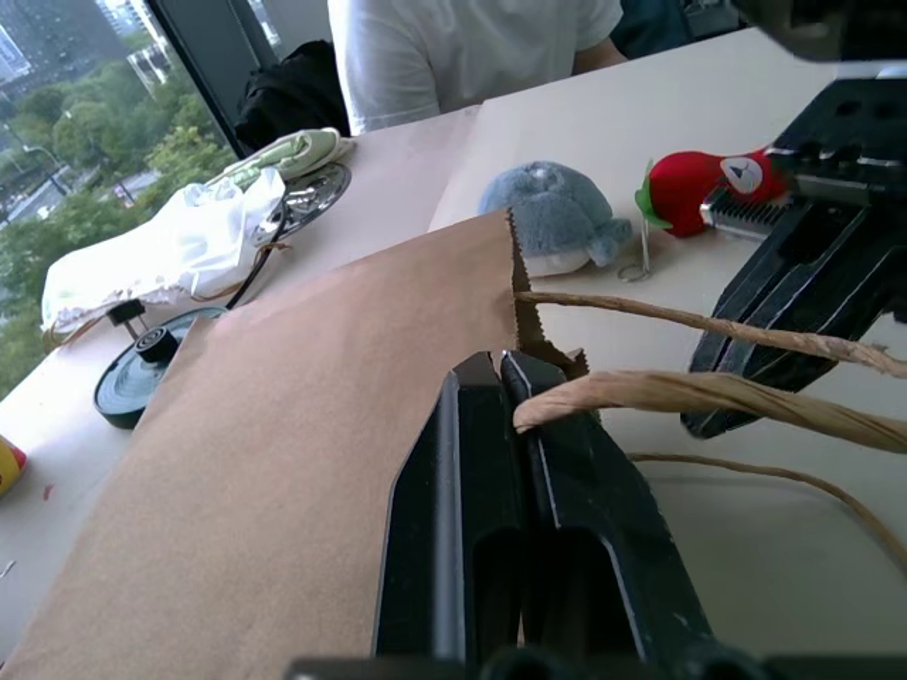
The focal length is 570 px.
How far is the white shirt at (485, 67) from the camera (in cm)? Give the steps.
Actual size ≈ 33.3 cm
Endpoints: (339, 67), (571, 67)
Size in the image = 571 − 339 = 232 px
Distance from the camera = focal length × actual size / size in the image = 570 × 33.3 / 232 = 81.8 cm
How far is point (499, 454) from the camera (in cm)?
6.5
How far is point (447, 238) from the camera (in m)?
0.19
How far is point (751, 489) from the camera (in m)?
0.20
